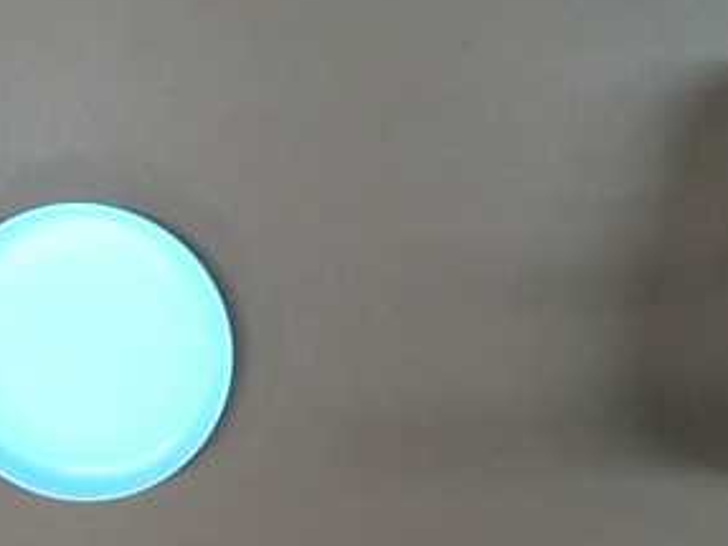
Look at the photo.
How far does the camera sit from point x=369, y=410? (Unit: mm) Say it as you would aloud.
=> six hundred twenty-eight millimetres
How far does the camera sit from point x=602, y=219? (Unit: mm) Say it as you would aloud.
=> six hundred thirty-two millimetres
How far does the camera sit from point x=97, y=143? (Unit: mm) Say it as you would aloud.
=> five hundred ninety-five millimetres
